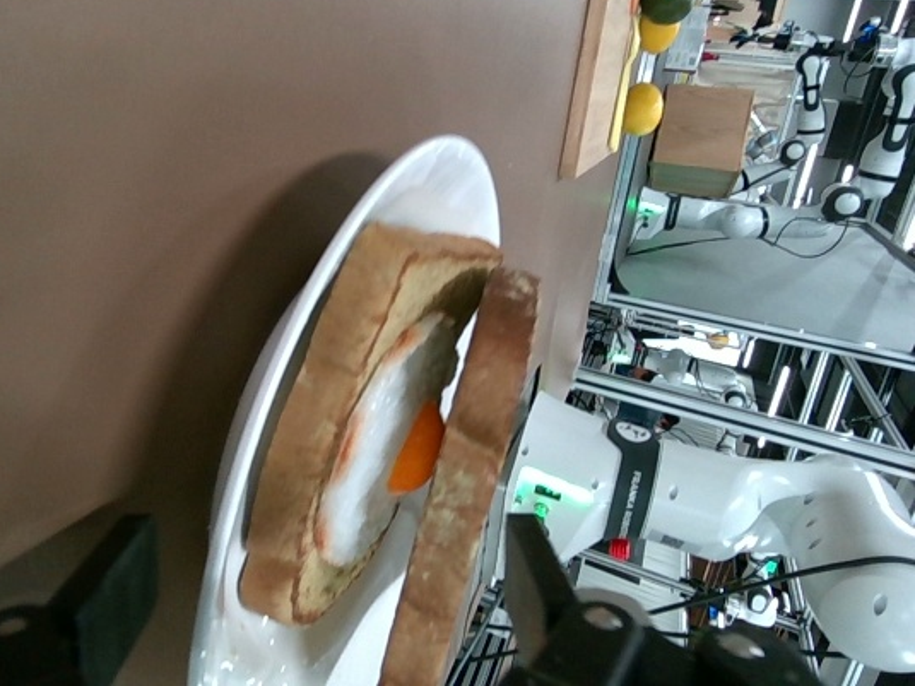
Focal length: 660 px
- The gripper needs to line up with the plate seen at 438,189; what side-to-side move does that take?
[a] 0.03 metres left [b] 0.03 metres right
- b
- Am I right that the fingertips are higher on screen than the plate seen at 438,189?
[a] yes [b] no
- b
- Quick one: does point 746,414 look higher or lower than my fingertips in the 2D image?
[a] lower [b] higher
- b
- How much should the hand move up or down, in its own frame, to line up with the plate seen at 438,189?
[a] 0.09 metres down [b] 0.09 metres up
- b
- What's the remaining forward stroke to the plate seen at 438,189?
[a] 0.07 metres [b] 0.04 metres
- a
